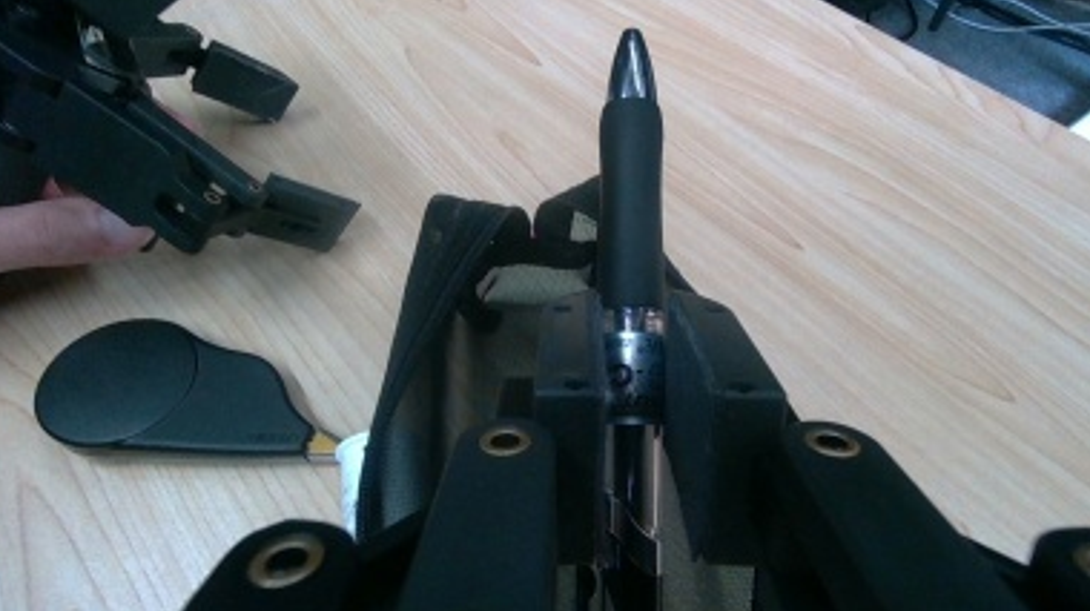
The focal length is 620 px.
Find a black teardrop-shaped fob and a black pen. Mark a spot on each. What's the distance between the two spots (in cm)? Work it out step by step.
Black teardrop-shaped fob: at (147, 391), depth ≈ 20.0 cm
Black pen: at (626, 239), depth ≈ 11.9 cm
Gap in the image plane ≈ 15.2 cm
Depth gap = 20.0 - 11.9 = 8.1 cm
Total distance = √(gap in the image plane² + depth gap²) = √(15.2² + 8.1²) = 17.2 cm
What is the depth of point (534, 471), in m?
0.07
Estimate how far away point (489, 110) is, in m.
0.32
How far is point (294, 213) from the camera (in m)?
0.23
